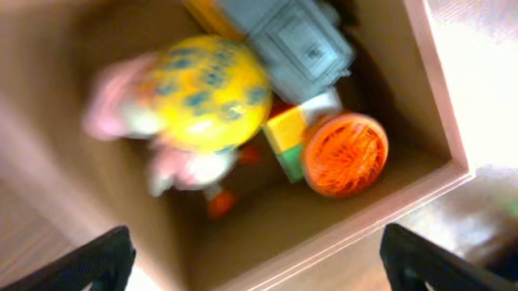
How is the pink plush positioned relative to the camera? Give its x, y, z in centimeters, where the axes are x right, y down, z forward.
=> (-9.1, -2.3, 16.2)
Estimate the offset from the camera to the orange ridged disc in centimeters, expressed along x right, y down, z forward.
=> (5.6, 0.5, 16.9)
